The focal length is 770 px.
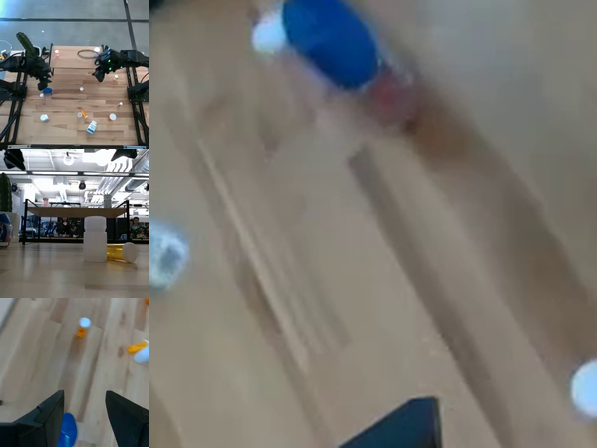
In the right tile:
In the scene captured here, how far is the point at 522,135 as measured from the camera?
0.464m

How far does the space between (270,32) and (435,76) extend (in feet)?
0.340

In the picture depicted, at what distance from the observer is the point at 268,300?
50.9cm

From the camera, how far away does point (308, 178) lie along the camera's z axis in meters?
0.528

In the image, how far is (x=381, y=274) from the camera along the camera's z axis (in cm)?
47.7

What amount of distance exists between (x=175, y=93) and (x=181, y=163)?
0.060m

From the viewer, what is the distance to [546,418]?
1.309ft

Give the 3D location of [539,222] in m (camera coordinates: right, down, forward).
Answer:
(0.096, -0.001, 0.439)

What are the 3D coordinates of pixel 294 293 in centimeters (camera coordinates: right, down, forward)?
(-4.7, 4.5, 50.2)

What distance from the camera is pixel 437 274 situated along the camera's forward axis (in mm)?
459

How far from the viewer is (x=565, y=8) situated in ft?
1.573

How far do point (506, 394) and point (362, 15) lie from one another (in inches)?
11.28

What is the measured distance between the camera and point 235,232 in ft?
1.775

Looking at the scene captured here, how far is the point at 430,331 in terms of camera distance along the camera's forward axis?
44.9cm

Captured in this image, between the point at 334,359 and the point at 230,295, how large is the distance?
9.1cm

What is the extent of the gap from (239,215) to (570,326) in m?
0.242

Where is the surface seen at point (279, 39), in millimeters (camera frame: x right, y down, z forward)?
(-53, -111, 502)

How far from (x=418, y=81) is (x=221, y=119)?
0.499ft
